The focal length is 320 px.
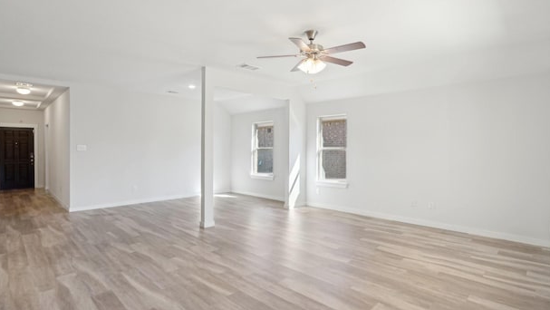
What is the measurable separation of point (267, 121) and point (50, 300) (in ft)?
20.3

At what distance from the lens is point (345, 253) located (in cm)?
388

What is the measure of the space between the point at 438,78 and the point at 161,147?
6.01 m

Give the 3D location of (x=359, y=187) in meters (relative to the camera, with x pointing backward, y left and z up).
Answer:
(-6.18, -1.65, -0.63)

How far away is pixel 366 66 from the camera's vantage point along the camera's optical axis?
4.94 meters

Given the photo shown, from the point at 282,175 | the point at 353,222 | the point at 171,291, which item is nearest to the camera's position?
the point at 171,291

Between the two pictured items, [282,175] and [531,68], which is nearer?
[531,68]

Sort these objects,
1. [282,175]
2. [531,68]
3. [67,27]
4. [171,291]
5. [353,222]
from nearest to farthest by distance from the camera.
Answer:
[171,291] → [67,27] → [531,68] → [353,222] → [282,175]

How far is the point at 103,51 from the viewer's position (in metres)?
4.21

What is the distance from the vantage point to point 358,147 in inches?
243

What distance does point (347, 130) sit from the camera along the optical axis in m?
6.34

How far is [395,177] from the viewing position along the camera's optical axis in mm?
5676

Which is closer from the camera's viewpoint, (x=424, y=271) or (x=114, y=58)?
(x=424, y=271)

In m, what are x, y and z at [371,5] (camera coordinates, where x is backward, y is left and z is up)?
(-2.90, -0.89, 1.37)

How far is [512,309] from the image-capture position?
2543mm

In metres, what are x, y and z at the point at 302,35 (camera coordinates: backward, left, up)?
(-3.61, -0.31, 1.36)

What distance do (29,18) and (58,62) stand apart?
1750 millimetres

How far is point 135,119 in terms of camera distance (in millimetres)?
7149

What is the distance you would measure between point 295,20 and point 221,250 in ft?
9.27

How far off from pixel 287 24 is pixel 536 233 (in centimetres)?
424

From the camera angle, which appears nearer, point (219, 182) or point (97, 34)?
point (97, 34)

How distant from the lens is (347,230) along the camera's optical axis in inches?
194

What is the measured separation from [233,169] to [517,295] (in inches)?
285
